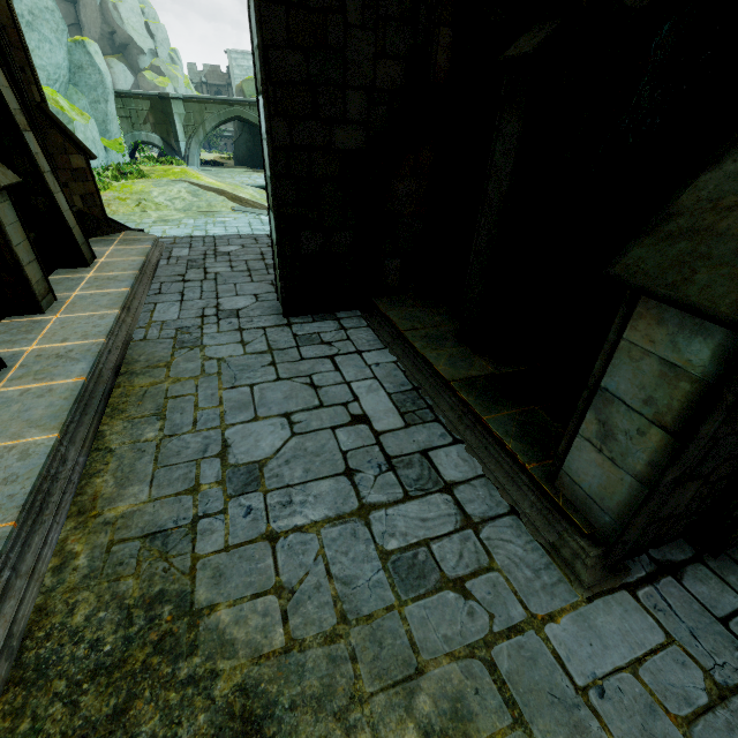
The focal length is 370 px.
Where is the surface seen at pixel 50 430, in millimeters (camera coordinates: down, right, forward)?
(673, -3477, 4023)

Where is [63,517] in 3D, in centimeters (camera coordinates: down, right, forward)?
(139, -286, 346)

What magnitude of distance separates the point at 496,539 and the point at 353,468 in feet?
5.23

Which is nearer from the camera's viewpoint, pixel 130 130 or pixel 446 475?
pixel 446 475

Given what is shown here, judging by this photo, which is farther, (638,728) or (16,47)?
(16,47)

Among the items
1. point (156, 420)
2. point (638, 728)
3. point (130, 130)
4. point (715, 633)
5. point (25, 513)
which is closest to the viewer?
point (638, 728)

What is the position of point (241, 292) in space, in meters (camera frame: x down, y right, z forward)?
(-1.73, -2.88, 8.34)

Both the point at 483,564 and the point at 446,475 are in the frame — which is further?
the point at 446,475

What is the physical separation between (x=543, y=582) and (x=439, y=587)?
0.90 metres

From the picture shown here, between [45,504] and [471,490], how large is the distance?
4.15 m

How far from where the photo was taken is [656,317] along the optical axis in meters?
2.55

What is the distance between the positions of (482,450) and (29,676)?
4229 millimetres

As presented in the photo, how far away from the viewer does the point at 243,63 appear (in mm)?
54344

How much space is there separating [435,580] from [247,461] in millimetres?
2306

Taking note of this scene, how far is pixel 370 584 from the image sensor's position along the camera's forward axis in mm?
3078

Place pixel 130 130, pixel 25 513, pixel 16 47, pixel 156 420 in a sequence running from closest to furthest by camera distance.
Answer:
pixel 25 513
pixel 156 420
pixel 16 47
pixel 130 130

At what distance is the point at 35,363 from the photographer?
510 cm

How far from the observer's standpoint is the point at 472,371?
17.4ft

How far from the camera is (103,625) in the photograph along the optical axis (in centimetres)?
275

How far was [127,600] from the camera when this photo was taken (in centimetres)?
291

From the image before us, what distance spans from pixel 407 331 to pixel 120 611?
504 centimetres

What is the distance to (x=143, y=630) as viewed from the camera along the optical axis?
2.74 m

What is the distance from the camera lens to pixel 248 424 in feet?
15.3
